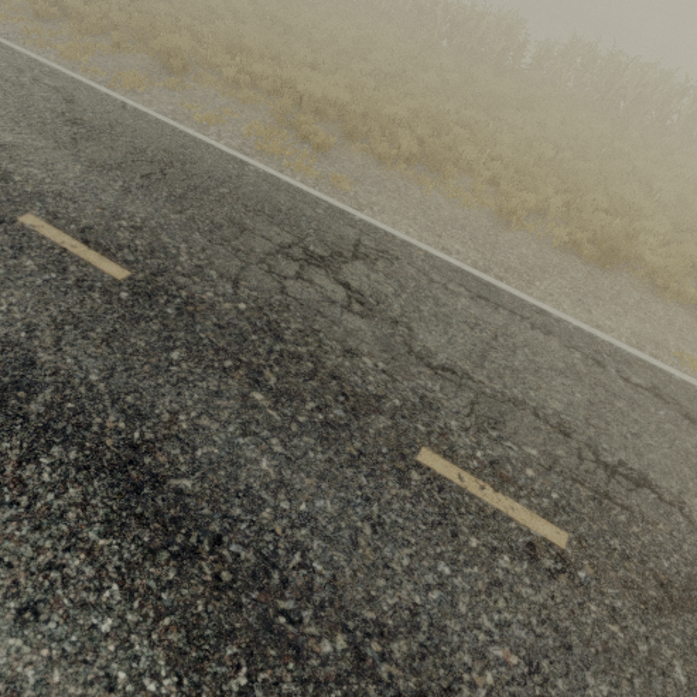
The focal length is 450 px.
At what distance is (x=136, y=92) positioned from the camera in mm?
9581

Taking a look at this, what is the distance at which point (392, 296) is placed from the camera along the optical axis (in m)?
6.37

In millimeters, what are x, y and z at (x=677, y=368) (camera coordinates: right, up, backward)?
(5130, -299, -6718)

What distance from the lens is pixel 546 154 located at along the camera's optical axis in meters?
10.8

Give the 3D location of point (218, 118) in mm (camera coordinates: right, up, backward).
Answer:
(-2719, 4889, -9492)

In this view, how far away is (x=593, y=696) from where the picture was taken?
11.9 feet

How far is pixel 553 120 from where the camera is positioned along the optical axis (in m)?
13.4

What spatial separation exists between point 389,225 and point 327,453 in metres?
4.71

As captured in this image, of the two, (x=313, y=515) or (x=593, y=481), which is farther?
(x=593, y=481)

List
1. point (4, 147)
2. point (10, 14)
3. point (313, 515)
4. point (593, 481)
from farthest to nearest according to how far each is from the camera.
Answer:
1. point (10, 14)
2. point (4, 147)
3. point (593, 481)
4. point (313, 515)

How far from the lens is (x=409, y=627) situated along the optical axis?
375 centimetres

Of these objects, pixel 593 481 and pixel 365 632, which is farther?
pixel 593 481

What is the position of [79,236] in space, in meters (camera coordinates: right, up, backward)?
(-3.44, 1.46, -6.02)

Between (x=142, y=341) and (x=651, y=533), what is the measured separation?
575 centimetres

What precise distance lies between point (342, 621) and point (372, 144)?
893cm

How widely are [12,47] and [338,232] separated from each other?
8.46 m

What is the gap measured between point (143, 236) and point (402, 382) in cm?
400

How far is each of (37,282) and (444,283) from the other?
17.2ft

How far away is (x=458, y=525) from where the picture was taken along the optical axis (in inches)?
170

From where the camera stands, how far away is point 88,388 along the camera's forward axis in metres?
4.67

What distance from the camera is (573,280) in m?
7.88

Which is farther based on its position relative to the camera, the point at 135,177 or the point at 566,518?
the point at 135,177

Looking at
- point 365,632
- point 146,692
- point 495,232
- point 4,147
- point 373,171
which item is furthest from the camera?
point 373,171
